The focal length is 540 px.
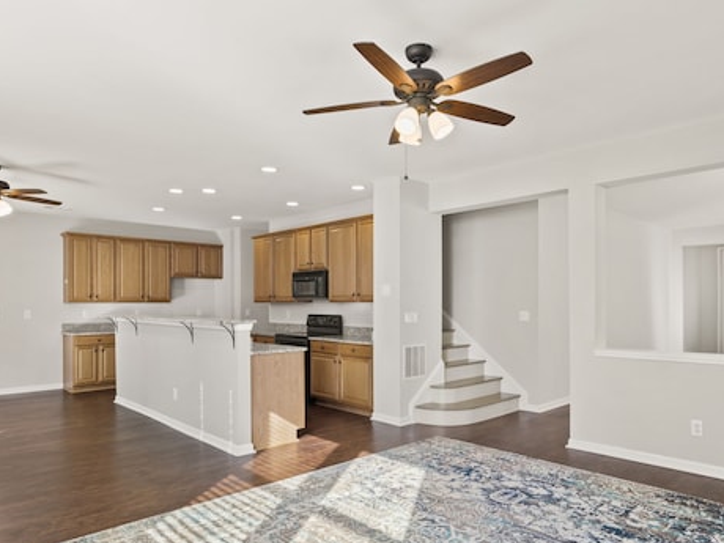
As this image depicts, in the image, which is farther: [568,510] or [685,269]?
[685,269]

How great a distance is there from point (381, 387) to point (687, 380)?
2888 mm

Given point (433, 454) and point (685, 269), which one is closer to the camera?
point (433, 454)

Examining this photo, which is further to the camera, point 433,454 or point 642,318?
point 642,318

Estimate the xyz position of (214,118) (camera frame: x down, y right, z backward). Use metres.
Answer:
(-1.08, -1.04, -3.87)

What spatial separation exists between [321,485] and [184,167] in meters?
3.28

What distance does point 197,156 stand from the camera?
16.0ft

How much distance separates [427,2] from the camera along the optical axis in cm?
236

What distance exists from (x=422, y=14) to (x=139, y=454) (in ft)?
13.0

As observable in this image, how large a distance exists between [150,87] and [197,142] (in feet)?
3.76

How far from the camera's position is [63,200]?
6.88m

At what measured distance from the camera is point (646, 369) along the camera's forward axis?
13.7ft

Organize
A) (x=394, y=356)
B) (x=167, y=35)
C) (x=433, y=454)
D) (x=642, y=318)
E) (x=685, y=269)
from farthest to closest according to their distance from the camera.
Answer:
(x=685, y=269) → (x=642, y=318) → (x=394, y=356) → (x=433, y=454) → (x=167, y=35)

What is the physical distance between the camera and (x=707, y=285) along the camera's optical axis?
364 inches

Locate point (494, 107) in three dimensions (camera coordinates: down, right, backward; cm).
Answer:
(-109, 89, -361)

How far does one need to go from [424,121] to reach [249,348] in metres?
2.33

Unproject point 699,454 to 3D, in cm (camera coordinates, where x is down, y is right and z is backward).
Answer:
(135, 249, -387)

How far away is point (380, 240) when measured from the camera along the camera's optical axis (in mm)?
5848

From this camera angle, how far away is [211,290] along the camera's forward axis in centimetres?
967

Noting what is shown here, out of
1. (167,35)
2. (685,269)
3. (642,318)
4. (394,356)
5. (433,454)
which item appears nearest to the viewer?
(167,35)

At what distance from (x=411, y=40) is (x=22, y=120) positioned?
2.89 m

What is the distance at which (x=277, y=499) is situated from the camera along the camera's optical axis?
340cm

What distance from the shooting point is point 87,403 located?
6.77m
